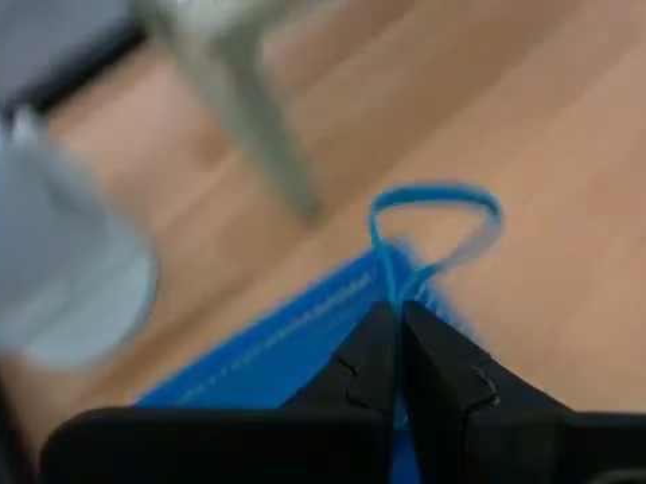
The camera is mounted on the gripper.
Tell me how far into the scene the blue basket @ (256, 363) sits, measured from the camera. Answer: Approximately 23.1 centimetres
Looking at this photo, what's the depth of the spot at pixel (595, 229)? Answer: Approximately 24.7 centimetres
Judging by depth only, is the spot at pixel (533, 66) nearer to the viewer than the spot at pixel (393, 338)? (Y/N) Answer: N
Quick sanity check: the spot at pixel (479, 106) more than 50 centimetres out from the camera? (Y/N) Answer: N
Depth estimate for the spot at pixel (225, 304), please. Answer: Approximately 27.8 centimetres
In this image, is the spot at pixel (366, 338) over 16 centimetres away from the camera? (Y/N) Answer: N
Less than 10 centimetres from the camera: is that where the spot at pixel (370, 234) is? (Y/N) Answer: N
Any idea how far the blue basket @ (256, 363) is from the spot at pixel (479, 106)? Answer: Approximately 22.1 centimetres
